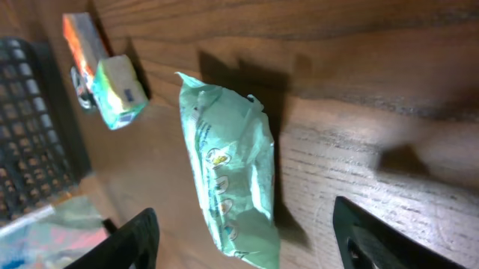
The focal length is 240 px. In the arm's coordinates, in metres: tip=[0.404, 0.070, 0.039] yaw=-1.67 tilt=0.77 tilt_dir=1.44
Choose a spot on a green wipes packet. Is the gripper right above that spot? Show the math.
Green wipes packet: pixel (228, 139)
Spot straight below the gripper: (304, 172)
Error right in the image ≈ -0.024 m
Error up in the image ≈ 0.022 m
Image right, in the arm's axes = (cos(yaw), sin(yaw)) = (cos(-1.67), sin(-1.67)) = (-0.099, -0.995)
Image up, in the arm's axes = (-sin(yaw), cos(yaw)) = (0.995, -0.099)
Move = error right * image right + error up * image up = -0.024 * (-0.099, -0.995) + 0.022 * (0.995, -0.099) = (0.024, 0.022) m
Goal = tip + move = (0.404, 0.070) + (0.024, 0.022) = (0.428, 0.092) m
Length of the move = sqrt(0.024^2 + 0.022^2) = 0.033 m
Lined up (within 0.02 m)? 0.033 >= 0.02, so no
